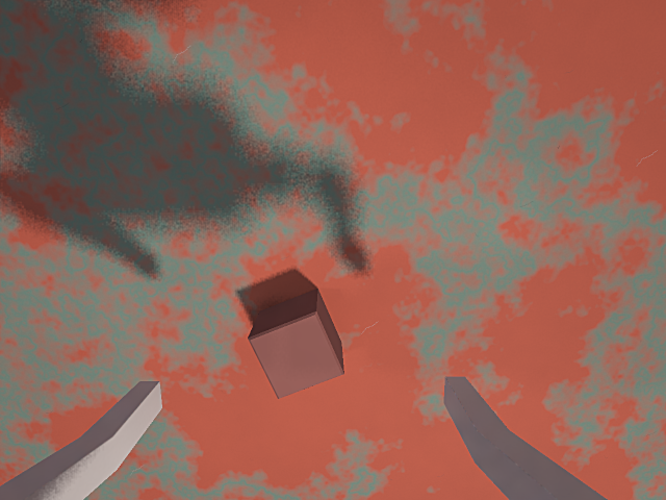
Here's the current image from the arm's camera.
Would you say the spot at (307,21) or the spot at (31,325) is farther from the camera? spot at (31,325)
Depth estimate for the cube at (297,344), please. Give it in centimeters. A rough figure will do. Digits only. 17
How far is the spot at (420,417) beyond the spot at (341,3) as seen from the camera? Give it in centimeters. A rough figure will do. Digits only. 5
In this picture, how far from the camera is the spot at (458,163)? Give it in centimeters. A rough figure will do. Digits only. 19
Is it the spot at (455,336) or the spot at (536,69) that's closer to the camera? spot at (536,69)
Could you work out the distance between the cube at (297,344) and the spot at (307,21)? Give it in centimeters. A rough figure will do. Digits only. 15
The spot at (420,417) is how far from the spot at (536,69)? Give it in centimeters. A rough figure will do. Digits only. 19
How far would I have to move to get from the spot at (341,3) to the spot at (458,163) in a straight line? Give it in centimeters. A rough figure will do. Digits only. 9
